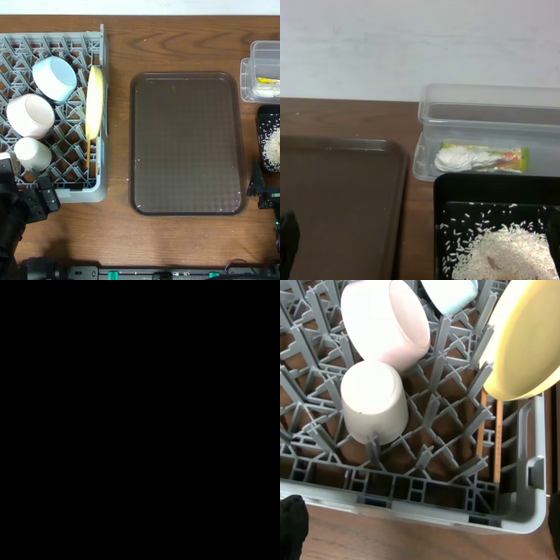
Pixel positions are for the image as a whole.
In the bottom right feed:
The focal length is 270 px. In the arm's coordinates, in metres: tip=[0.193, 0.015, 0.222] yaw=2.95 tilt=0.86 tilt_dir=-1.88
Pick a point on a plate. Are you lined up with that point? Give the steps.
Plate: pixel (546, 331)
Spot straight below the gripper: (401, 516)
Gap right in the image ≈ 0.151 m
Gap up in the image ≈ 0.190 m
Image right, in the arm's axes = (cos(yaw), sin(yaw)) = (cos(2.95), sin(2.95)) = (-0.982, 0.190)
Image up, in the arm's axes = (-sin(yaw), cos(yaw)) = (-0.190, -0.982)
Move = gap right · image right + gap up · image up = 0.151 · (-0.982, 0.190) + 0.190 · (-0.190, -0.982) = (-0.184, -0.158) m
Target = tip + move = (0.193, 0.015) + (-0.184, -0.158) = (0.009, -0.143) m
Length of the move = √((-0.184)² + (-0.158)²) = 0.243 m
Lined up (within 0.02 m)? 0.243 ≥ 0.02, so no
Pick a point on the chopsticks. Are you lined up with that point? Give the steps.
Chopsticks: pixel (497, 442)
Spot straight below the gripper: (401, 516)
Gap right in the image ≈ 0.120 m
Gap up in the image ≈ 0.090 m
Image right, in the arm's axes = (cos(yaw), sin(yaw)) = (cos(2.95), sin(2.95)) = (-0.982, 0.190)
Image up, in the arm's axes = (-sin(yaw), cos(yaw)) = (-0.190, -0.982)
Move = gap right · image right + gap up · image up = 0.120 · (-0.982, 0.190) + 0.090 · (-0.190, -0.982) = (-0.135, -0.066) m
Target = tip + move = (0.193, 0.015) + (-0.135, -0.066) = (0.058, -0.051) m
Length of the move = √((-0.135)² + (-0.066)²) = 0.150 m
Lined up (within 0.02 m)? 0.150 ≥ 0.02, so no
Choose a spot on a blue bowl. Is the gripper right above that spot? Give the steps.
Blue bowl: pixel (447, 285)
Spot straight below the gripper: (401, 516)
Gap right in the image ≈ 0.045 m
Gap up in the image ≈ 0.266 m
Image right, in the arm's axes = (cos(yaw), sin(yaw)) = (cos(2.95), sin(2.95)) = (-0.982, 0.190)
Image up, in the arm's axes = (-sin(yaw), cos(yaw)) = (-0.190, -0.982)
Move = gap right · image right + gap up · image up = 0.045 · (-0.982, 0.190) + 0.266 · (-0.190, -0.982) = (-0.095, -0.253) m
Target = tip + move = (0.193, 0.015) + (-0.095, -0.253) = (0.098, -0.238) m
Length of the move = √((-0.095)² + (-0.253)²) = 0.270 m
Lined up (within 0.02 m)? 0.270 ≥ 0.02, so no
